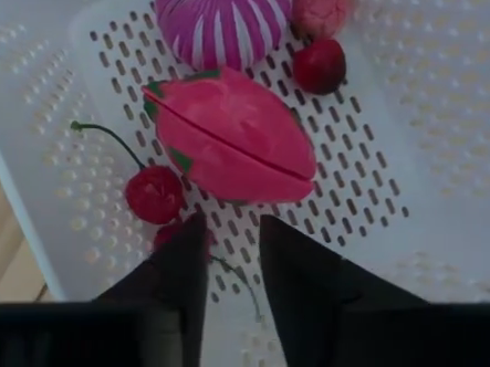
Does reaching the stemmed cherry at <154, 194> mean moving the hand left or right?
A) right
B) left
B
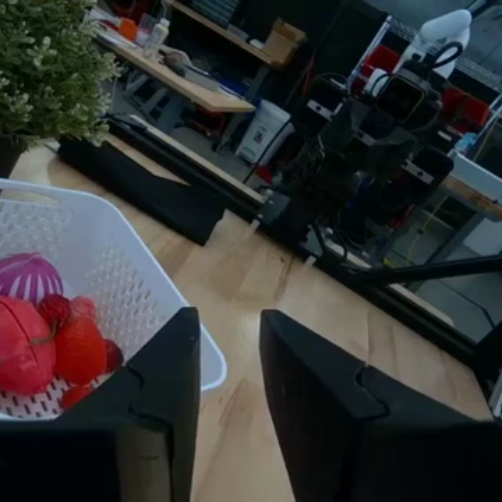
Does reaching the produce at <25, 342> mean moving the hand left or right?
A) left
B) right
A
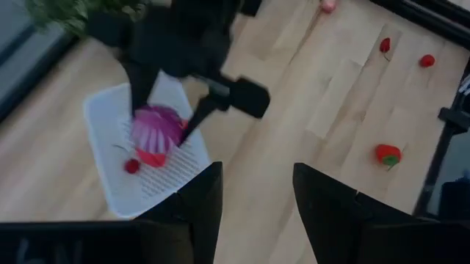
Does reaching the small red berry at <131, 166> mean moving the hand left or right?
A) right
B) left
B
